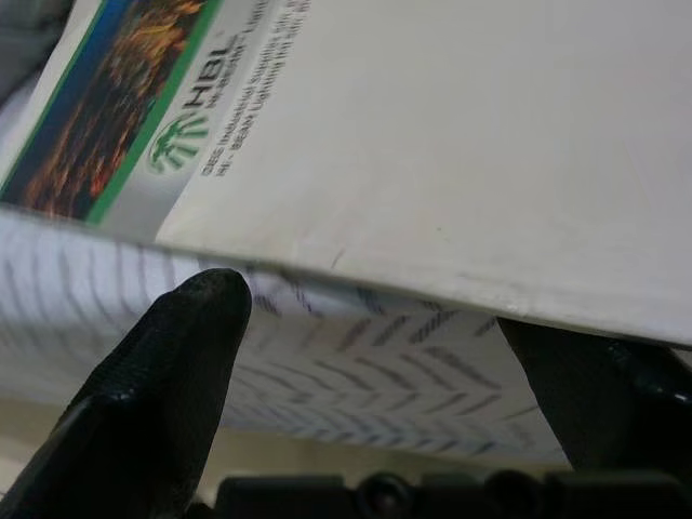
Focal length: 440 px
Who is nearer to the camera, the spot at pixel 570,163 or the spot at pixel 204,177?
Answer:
Going with the spot at pixel 570,163.
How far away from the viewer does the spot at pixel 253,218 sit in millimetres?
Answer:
Close to 118 mm.
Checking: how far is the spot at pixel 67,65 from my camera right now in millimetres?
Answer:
Close to 214 mm.
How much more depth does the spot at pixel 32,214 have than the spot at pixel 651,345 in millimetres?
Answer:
The spot at pixel 32,214 sits 115 mm further back.
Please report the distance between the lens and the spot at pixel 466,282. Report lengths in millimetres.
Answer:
The depth is 79 mm.
